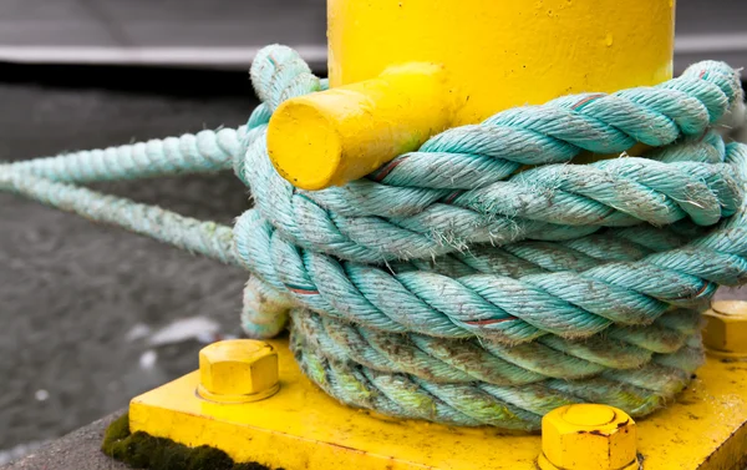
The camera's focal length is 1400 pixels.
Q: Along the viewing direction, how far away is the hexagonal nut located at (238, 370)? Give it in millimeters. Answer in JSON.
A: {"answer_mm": 901}
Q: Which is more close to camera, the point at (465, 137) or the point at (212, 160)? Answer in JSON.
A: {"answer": "point at (465, 137)"}
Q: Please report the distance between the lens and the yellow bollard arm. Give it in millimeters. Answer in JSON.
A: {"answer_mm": 748}
